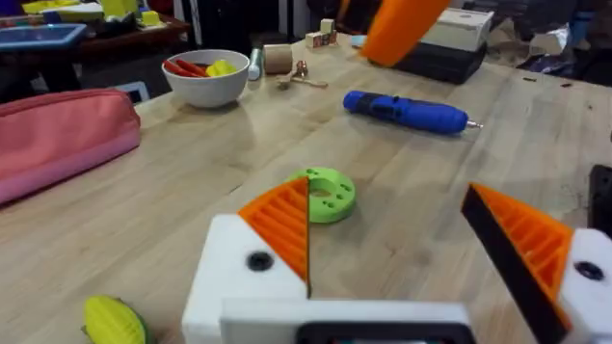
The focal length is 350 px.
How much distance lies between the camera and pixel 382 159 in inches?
20.33

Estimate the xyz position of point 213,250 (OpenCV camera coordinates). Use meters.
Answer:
(-0.041, 0.035, 0.155)

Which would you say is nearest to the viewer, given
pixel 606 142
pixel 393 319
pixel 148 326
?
pixel 393 319

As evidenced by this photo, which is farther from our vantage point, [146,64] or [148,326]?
[146,64]

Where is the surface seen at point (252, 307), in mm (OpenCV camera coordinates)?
(-18, 46, 118)

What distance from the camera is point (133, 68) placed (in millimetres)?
3151

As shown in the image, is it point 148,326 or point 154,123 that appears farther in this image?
point 154,123

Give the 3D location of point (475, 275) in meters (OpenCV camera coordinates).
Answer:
(0.170, 0.104, 0.353)

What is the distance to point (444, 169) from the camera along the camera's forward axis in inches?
19.73

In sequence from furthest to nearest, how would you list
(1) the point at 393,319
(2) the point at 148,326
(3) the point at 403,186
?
(3) the point at 403,186 → (2) the point at 148,326 → (1) the point at 393,319

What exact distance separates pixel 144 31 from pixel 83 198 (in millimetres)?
1213

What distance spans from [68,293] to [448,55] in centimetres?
75.5

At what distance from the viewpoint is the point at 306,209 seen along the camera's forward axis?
18.0 cm

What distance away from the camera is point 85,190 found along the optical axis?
0.450 metres

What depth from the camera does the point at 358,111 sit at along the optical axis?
2.048 feet

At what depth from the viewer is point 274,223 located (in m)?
0.172

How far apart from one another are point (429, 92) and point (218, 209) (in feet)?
1.655

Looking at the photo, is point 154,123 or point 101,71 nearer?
point 154,123

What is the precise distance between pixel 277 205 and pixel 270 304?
0.069 metres

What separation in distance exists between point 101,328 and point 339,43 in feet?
2.975

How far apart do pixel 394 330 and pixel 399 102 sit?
52.3 cm

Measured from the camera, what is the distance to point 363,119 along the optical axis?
2.035 feet

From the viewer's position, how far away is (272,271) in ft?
0.477
